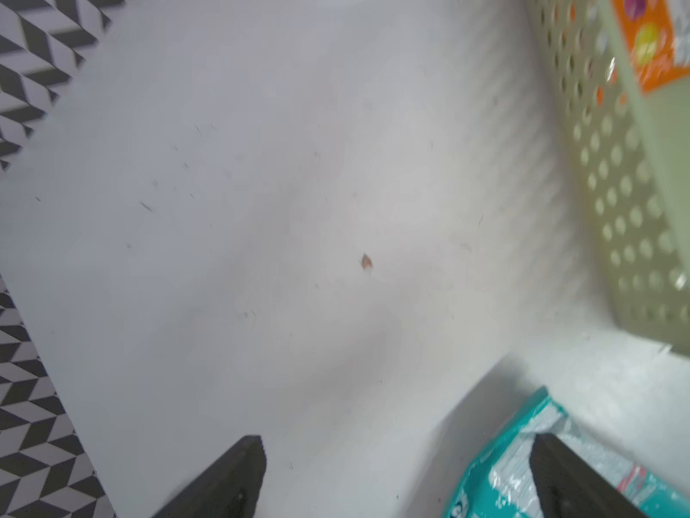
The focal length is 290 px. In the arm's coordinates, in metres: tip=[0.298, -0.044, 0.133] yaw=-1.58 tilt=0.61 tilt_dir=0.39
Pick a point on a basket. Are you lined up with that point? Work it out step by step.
Basket: at (673, 152)
Going straight down, the gripper lands at: (426, 367)
Offset right in the picture ~ 0.154 m
Offset up in the picture ~ 0.131 m
Picture right, in the arm's axes = (cos(yaw), sin(yaw)) = (cos(-1.58), sin(-1.58)) = (-0.009, -1.000)
Picture up, in the arm's axes = (-sin(yaw), cos(yaw)) = (1.000, -0.009)
Move = offset right * picture right + offset up * picture up = 0.154 * (-0.009, -1.000) + 0.131 * (1.000, -0.009) = (0.130, -0.155) m
Goal = tip + move = (0.298, -0.044) + (0.130, -0.155) = (0.428, -0.199) m
Length of the move = sqrt(0.130**2 + (-0.155)**2) = 0.202 m
Lined up (within 0.02 m)? 0.202 >= 0.02, so no
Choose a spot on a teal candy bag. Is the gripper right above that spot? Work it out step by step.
Teal candy bag: at (497, 491)
Going straight down, the gripper lands at: (426, 367)
Offset right in the picture ~ 0.044 m
Offset up in the picture ~ -0.067 m
Picture right, in the arm's axes = (cos(yaw), sin(yaw)) = (cos(-1.58), sin(-1.58)) = (-0.009, -1.000)
Picture up, in the arm's axes = (-sin(yaw), cos(yaw)) = (1.000, -0.009)
Move = offset right * picture right + offset up * picture up = 0.044 * (-0.009, -1.000) + (-0.067) * (1.000, -0.009) = (-0.067, -0.043) m
Goal = tip + move = (0.298, -0.044) + (-0.067, -0.043) = (0.231, -0.087) m
Length of the move = sqrt((-0.067)**2 + (-0.043)**2) = 0.080 m
Lined up (within 0.02 m)? 0.080 >= 0.02, so no
